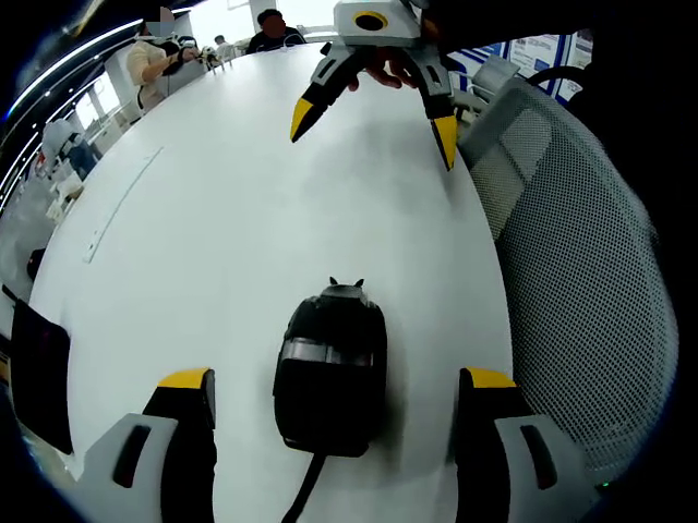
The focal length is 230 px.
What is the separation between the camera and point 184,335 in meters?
0.166

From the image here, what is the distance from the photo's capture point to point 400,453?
12.7 centimetres

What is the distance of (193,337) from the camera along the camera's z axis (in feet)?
0.543

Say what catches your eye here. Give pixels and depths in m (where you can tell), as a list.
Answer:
- case [332,365]: 0.073 m
- mesh chair [568,219]

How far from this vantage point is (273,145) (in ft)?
0.971

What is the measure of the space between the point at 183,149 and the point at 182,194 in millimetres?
161

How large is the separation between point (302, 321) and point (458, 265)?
0.173m

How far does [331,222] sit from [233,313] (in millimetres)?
124

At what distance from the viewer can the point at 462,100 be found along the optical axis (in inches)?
46.59

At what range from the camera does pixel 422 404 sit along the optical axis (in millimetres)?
145

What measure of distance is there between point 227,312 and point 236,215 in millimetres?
110

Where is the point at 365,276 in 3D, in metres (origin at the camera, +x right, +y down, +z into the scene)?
(0.018, 0.010, 0.195)

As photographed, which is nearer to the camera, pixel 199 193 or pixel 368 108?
pixel 199 193

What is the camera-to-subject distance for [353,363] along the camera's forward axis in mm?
73

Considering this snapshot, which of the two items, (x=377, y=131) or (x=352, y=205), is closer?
(x=352, y=205)

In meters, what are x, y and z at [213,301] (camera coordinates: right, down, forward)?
(-0.118, 0.033, 0.183)

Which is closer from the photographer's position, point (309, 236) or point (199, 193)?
point (309, 236)

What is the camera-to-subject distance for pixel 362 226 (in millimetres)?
221
